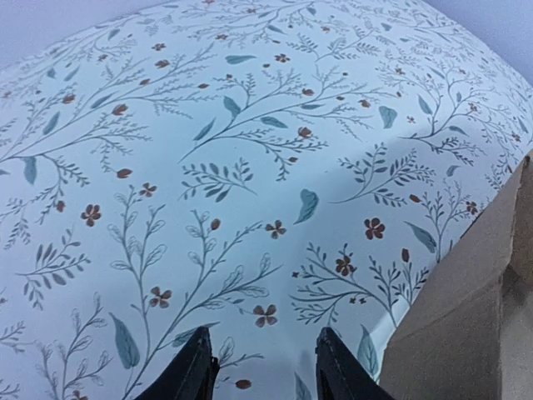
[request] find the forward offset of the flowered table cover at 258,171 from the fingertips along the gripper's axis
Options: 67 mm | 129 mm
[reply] 129 mm
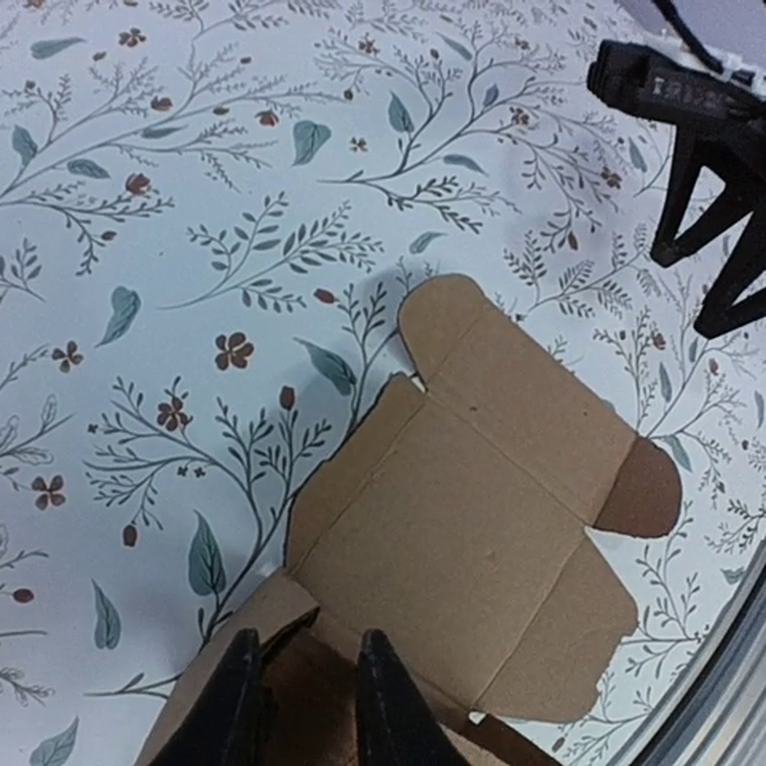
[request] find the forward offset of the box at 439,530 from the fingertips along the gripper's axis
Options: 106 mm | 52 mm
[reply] 106 mm
